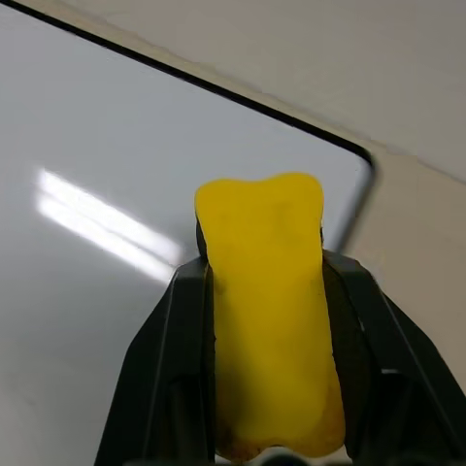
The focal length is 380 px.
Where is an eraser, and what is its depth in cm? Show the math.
Position in the image: (265, 311)
Edges: (257, 180), (282, 444)
Apparent size = √((282 − 257)² + (444 − 180)²) = 265 px
Actual size ≈ 6.3 cm
Depth = focal length × actual size ÷ apparent size = 380 × 6.3 ÷ 265 = 9.0 cm
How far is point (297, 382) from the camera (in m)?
0.080
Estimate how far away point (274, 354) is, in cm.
8.3
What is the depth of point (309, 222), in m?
0.097
